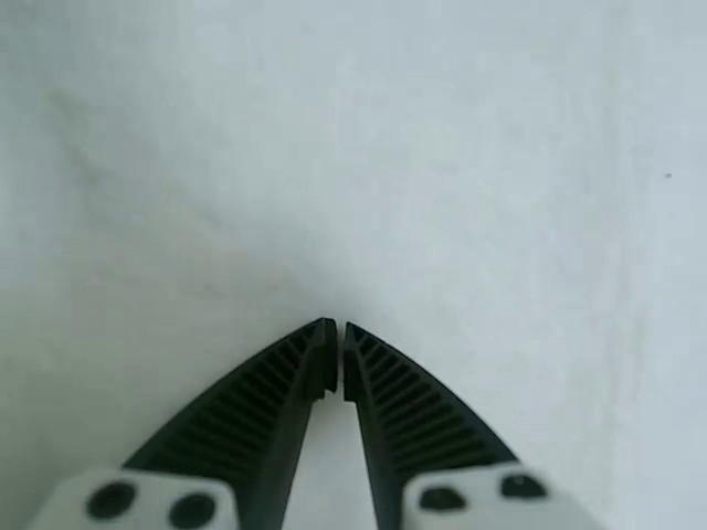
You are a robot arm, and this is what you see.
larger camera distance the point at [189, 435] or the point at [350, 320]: The point at [350, 320]
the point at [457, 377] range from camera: 13.0 centimetres
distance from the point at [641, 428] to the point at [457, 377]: 5.1 centimetres
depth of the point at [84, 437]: 13.4 centimetres
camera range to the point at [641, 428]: 13.3 centimetres
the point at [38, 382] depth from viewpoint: 13.2 centimetres
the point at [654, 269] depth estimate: 12.7 centimetres
